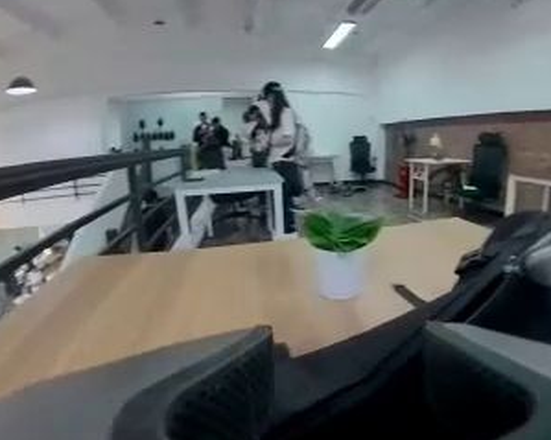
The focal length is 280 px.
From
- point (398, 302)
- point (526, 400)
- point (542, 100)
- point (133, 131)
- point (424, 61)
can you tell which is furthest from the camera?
point (133, 131)

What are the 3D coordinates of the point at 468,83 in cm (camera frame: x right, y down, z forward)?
(257.9, -189.1, 292.5)

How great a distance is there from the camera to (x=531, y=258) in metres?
0.129

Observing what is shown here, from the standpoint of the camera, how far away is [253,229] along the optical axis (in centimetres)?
346.3

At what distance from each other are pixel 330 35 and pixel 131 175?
4.123 metres

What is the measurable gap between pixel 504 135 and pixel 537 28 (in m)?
1.365

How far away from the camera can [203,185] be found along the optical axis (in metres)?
2.154

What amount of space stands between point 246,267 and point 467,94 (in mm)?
4021

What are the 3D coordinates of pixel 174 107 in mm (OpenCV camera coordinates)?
(-2410, -2510, 6196)

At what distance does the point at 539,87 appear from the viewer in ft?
6.341

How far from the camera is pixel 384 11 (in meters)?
3.528

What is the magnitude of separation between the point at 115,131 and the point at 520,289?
745.8cm

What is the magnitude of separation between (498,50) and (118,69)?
272.09 inches

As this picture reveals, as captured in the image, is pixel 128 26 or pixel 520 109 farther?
pixel 128 26

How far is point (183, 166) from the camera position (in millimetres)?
2871

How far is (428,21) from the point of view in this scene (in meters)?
3.397

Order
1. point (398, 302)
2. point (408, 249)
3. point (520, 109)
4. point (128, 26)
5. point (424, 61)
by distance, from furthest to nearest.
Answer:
point (128, 26)
point (424, 61)
point (520, 109)
point (408, 249)
point (398, 302)

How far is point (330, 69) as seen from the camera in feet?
17.586

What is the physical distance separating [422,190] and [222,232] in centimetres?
305.6

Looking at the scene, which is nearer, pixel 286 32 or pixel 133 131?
pixel 286 32

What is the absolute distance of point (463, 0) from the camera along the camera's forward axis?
2597 mm

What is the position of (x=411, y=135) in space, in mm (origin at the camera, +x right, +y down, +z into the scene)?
(2305, -1469, 4245)

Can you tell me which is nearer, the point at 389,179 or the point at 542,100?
the point at 542,100
